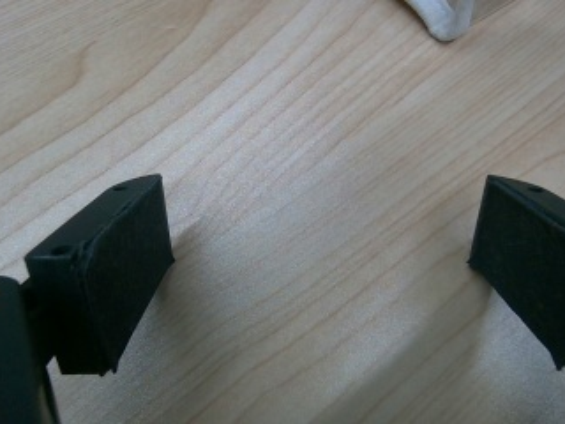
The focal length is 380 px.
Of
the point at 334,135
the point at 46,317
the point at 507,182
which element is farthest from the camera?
the point at 334,135

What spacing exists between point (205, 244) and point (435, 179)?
71 mm

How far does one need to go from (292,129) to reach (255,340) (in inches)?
2.56

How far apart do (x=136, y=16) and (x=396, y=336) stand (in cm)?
14.1

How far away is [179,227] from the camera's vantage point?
112 millimetres

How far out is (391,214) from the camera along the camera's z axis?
11.2cm

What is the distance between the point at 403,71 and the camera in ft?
0.431

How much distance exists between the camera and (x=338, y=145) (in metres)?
0.121

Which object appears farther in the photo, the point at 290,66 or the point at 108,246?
the point at 290,66

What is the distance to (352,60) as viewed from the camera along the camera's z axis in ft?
0.437

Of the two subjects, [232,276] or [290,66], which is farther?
[290,66]

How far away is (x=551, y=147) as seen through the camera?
11.9cm

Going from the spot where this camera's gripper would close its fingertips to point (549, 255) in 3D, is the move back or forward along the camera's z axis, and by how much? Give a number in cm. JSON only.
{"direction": "back", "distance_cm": 3.5}

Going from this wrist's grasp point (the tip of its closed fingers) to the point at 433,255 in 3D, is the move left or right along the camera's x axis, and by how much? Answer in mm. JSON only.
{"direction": "right", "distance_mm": 33}

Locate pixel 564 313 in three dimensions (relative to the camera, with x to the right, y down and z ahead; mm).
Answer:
(54, 19, 70)

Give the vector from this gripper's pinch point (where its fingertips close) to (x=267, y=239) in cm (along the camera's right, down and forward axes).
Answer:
(-1.3, 1.2, 0.2)

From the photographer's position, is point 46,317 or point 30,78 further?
point 30,78

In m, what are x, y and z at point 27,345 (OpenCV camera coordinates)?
(-0.036, 0.019, 0.055)

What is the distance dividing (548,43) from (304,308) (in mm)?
130

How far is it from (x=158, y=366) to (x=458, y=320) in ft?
0.258

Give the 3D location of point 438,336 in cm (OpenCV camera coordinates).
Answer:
(4.1, 3.3, 9.8)

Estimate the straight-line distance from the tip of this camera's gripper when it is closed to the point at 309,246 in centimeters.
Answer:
1.4

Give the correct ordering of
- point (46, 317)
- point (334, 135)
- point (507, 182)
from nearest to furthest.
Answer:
1. point (46, 317)
2. point (507, 182)
3. point (334, 135)

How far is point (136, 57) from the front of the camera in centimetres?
13.6

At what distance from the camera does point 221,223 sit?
11.2 centimetres

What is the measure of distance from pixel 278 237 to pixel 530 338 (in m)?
0.072

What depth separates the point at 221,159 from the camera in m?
0.120
